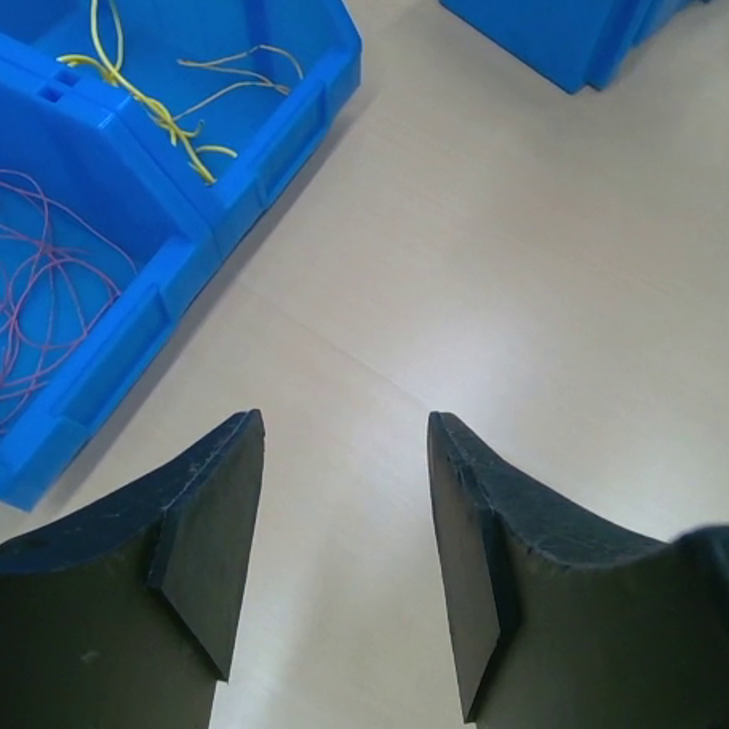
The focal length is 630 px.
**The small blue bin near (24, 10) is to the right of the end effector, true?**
Nope

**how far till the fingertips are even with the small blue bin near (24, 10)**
Roughly 34.7 centimeters

